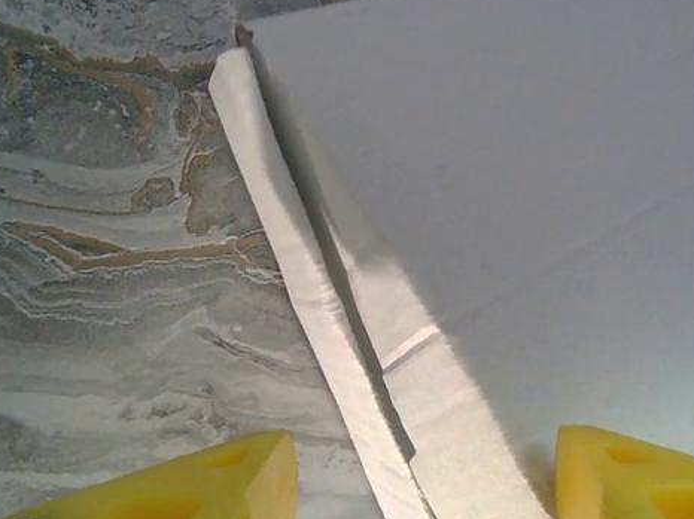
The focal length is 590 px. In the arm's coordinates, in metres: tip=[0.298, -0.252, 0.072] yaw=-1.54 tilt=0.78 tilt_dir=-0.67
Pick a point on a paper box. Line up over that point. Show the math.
Paper box: pixel (600, 150)
Where the gripper would land: (296, 409)
Offset right in the picture: about 0.058 m
Offset up in the picture: about 0.062 m
Picture right, in the arm's axes = (cos(yaw), sin(yaw)) = (cos(-1.54), sin(-1.54)) = (0.031, -1.000)
Picture up, in the arm's axes = (-sin(yaw), cos(yaw)) = (1.000, 0.031)
Move = offset right * picture right + offset up * picture up = 0.058 * (0.031, -1.000) + 0.062 * (1.000, 0.031) = (0.064, -0.056) m
New position = tip + move = (0.298, -0.252) + (0.064, -0.056) = (0.362, -0.308) m
Length of the move = sqrt(0.064^2 + (-0.056)^2) = 0.085 m
Already lined up (within 0.02 m)? 0.085 >= 0.02, so no
